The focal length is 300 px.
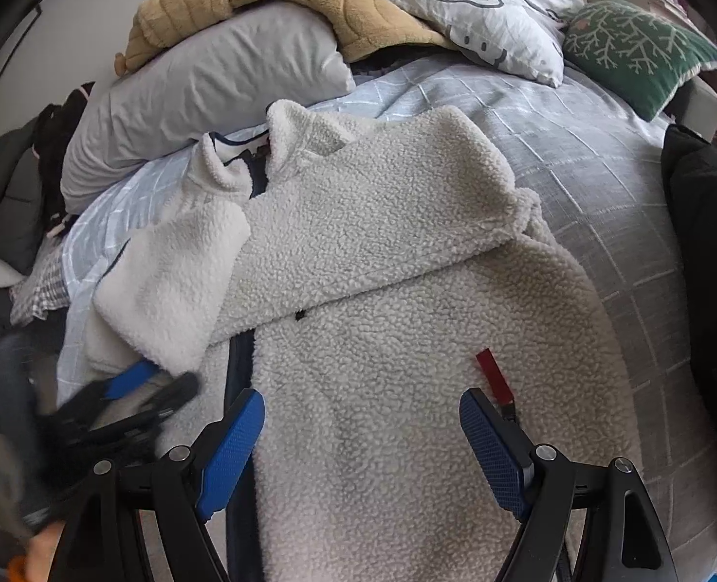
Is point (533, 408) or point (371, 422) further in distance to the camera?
point (371, 422)

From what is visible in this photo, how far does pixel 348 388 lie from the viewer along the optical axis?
0.201 meters

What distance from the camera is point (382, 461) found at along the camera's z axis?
0.170 meters

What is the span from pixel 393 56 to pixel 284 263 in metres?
0.491

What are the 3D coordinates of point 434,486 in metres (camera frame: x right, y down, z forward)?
(0.047, 0.120, 0.153)

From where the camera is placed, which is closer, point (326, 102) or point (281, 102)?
point (281, 102)

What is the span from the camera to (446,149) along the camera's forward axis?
26.3 cm

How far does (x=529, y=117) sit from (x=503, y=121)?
4.2cm

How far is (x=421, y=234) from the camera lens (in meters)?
0.233

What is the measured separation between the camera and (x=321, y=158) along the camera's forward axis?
1.114 feet

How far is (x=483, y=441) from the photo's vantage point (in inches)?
3.42

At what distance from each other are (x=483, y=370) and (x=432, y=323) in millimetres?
50

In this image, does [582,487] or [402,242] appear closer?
[582,487]

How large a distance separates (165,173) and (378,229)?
0.443 meters

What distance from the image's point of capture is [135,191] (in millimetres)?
443

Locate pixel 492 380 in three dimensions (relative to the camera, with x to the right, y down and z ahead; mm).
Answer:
(85, 56, 171)

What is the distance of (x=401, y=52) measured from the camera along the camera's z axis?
44.4 centimetres
